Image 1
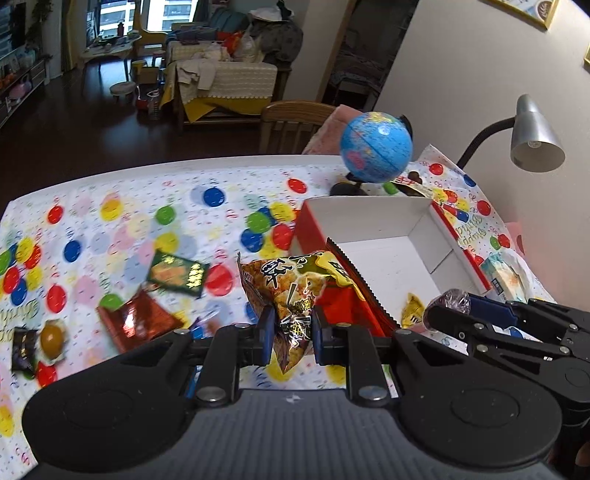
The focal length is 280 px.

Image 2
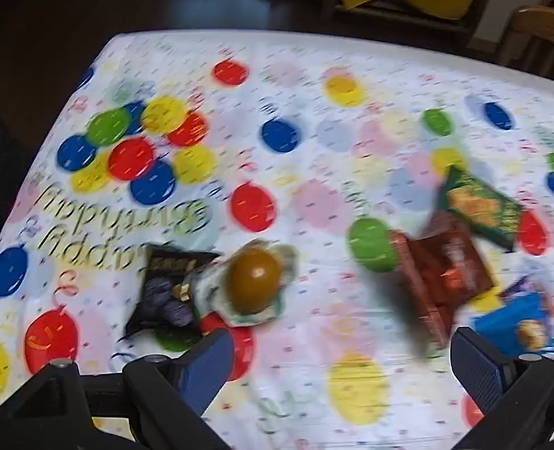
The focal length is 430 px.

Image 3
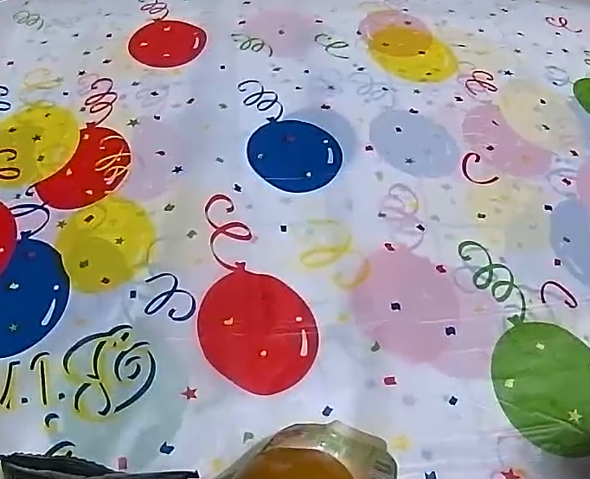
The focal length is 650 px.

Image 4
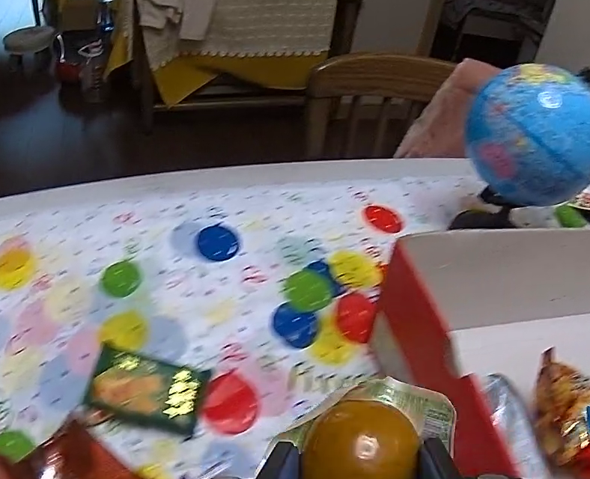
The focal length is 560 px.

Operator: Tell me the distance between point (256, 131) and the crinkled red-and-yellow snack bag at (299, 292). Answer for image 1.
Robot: 215.6 cm
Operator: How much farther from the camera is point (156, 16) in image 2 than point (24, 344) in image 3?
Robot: 166.2 cm
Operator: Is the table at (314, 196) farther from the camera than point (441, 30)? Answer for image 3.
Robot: no
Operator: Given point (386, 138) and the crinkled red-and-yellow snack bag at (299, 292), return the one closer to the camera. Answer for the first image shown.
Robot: the crinkled red-and-yellow snack bag at (299, 292)
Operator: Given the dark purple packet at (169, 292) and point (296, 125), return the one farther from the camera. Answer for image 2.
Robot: point (296, 125)
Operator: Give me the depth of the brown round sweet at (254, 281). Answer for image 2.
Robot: 28.4 cm
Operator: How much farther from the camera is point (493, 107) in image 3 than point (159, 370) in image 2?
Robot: 20.4 cm
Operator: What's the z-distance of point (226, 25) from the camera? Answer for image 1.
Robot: 236.8 cm
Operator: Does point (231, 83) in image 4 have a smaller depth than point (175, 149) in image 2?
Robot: no
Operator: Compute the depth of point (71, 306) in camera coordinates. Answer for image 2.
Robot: 28.5 cm
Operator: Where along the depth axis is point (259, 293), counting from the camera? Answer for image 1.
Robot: 16.5 cm
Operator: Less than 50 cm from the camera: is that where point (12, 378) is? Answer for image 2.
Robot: yes
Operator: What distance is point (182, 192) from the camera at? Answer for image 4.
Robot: 58.8 cm
